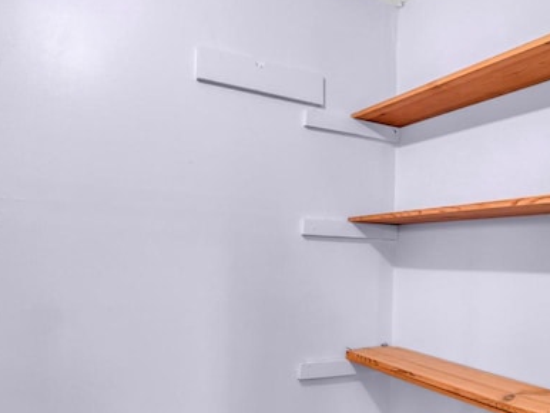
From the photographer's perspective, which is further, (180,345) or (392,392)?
(392,392)

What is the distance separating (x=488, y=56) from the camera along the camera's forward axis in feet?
5.67

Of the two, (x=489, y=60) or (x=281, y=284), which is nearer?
(x=489, y=60)

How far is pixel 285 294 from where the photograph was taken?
1.71 m

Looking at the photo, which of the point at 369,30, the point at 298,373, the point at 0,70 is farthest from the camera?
the point at 369,30

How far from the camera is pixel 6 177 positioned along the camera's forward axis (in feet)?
4.18

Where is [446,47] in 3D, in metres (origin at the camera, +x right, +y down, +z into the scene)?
(0.71, -0.65, 1.91)

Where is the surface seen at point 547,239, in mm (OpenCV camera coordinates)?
(895, 120, 1456)

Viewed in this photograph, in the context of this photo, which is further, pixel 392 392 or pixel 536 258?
pixel 392 392

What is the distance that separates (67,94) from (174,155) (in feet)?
1.31

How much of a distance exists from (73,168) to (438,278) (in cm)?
149

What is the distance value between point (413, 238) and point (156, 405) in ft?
4.26

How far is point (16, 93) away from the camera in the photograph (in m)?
1.32

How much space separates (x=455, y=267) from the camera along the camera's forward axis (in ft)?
5.69

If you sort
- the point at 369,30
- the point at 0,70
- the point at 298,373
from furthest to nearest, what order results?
1. the point at 369,30
2. the point at 298,373
3. the point at 0,70

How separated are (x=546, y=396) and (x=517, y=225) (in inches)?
22.4

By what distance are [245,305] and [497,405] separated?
88 centimetres

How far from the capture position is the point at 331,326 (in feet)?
5.93

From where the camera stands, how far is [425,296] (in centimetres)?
184

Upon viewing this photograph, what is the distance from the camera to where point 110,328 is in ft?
4.50

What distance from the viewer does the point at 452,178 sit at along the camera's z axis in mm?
1809

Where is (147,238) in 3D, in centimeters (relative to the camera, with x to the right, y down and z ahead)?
(-46, 12, 147)

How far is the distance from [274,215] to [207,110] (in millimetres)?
484
